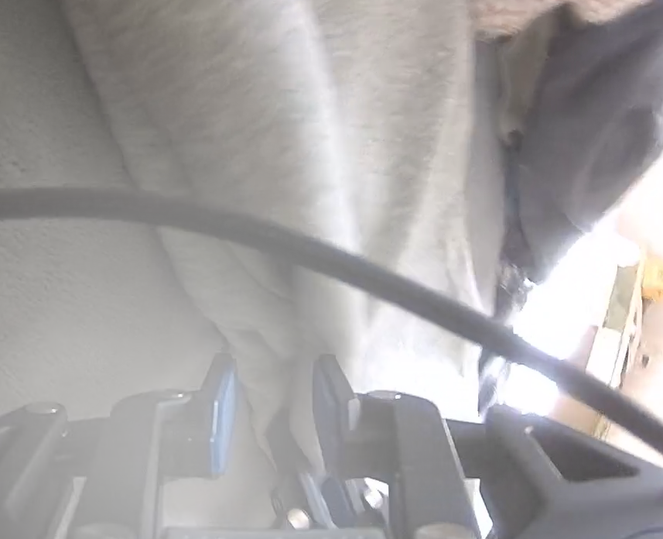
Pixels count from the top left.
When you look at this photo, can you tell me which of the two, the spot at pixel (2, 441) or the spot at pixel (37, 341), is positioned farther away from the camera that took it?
the spot at pixel (37, 341)

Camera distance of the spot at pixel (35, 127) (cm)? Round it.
11 centimetres

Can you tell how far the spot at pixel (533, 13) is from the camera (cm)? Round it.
30 centimetres

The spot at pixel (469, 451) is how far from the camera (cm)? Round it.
9 centimetres

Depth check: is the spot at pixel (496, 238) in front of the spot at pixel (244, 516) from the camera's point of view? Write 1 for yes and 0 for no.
0

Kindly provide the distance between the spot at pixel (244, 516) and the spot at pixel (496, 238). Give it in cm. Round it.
33 centimetres

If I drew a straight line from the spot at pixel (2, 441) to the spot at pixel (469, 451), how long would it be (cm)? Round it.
8 centimetres

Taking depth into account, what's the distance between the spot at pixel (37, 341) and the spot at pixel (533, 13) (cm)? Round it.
31 centimetres

